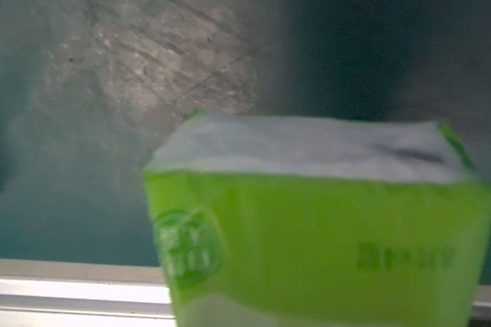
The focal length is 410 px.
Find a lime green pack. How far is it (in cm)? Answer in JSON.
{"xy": [323, 224], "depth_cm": 5.5}
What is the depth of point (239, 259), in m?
0.06
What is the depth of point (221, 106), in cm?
13.3
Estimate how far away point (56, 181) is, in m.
0.15
